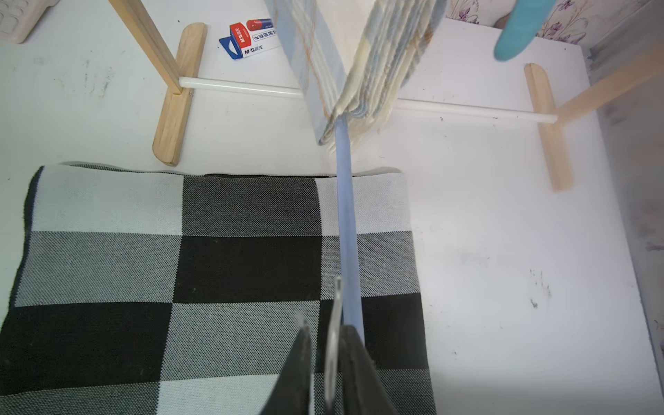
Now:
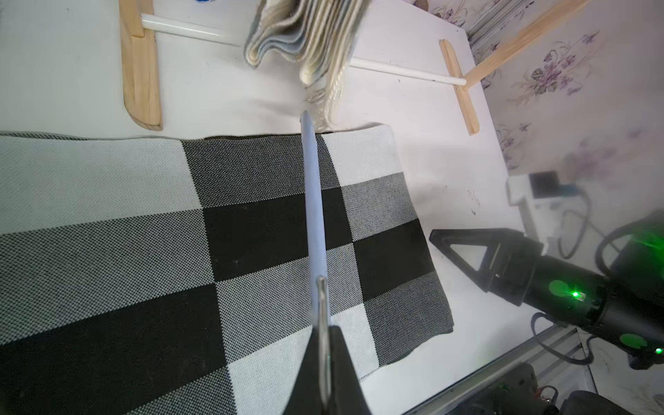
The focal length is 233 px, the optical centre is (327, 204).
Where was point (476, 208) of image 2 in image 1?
[540, 298]
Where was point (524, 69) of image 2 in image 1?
out of view
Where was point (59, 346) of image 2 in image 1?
[61, 318]
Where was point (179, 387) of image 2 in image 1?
[119, 383]
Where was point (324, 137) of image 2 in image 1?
[317, 181]
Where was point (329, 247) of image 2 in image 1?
[290, 299]
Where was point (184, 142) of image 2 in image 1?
[185, 177]
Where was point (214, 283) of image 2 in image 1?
[171, 303]
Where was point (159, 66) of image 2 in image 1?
[189, 115]
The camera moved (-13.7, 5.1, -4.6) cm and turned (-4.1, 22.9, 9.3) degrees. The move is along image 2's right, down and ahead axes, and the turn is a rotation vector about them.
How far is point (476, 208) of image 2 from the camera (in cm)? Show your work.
Same point in image 1: (540, 298)
Lens distortion: small
Corrected for the turn = (540, 298) rotated by (4.1, -22.9, -9.3) degrees = (415, 240)
Shift in x = 415 - 476 = -61 px
Pixels from centre = 415 - 327 = 88 px
Depth = (focal length · move right - pixels from centre · move ahead) / shift = (233 · (-13.7) - 88 · (-4.6)) / (-61) = (-3192.1 - (-404.8)) / (-61) = -2787.3 / (-61) = 45.7 cm
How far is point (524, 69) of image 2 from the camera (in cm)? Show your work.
Same point in image 1: out of view, so can't triangulate
Depth ≈ 59.6 cm
